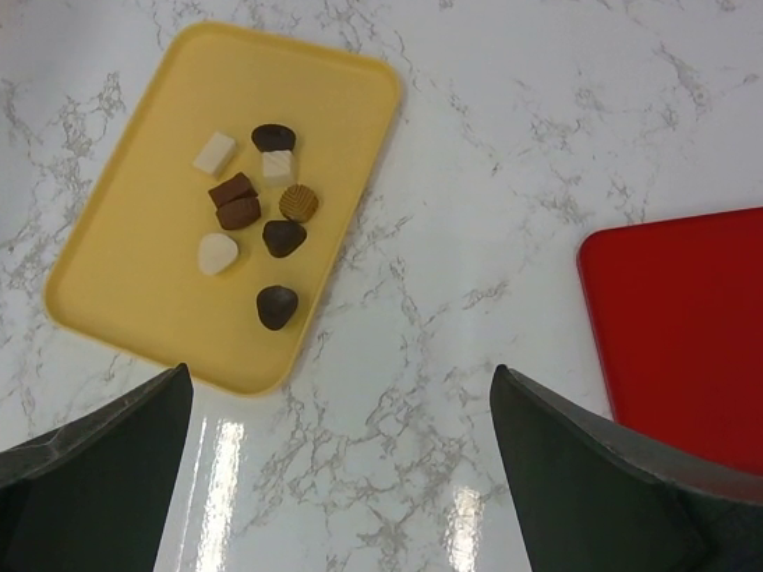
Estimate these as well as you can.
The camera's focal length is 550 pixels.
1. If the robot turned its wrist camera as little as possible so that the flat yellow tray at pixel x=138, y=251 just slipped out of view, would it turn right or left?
right
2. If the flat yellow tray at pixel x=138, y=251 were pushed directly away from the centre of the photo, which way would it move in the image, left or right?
left
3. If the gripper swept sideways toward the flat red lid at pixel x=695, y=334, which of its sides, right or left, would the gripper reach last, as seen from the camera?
right
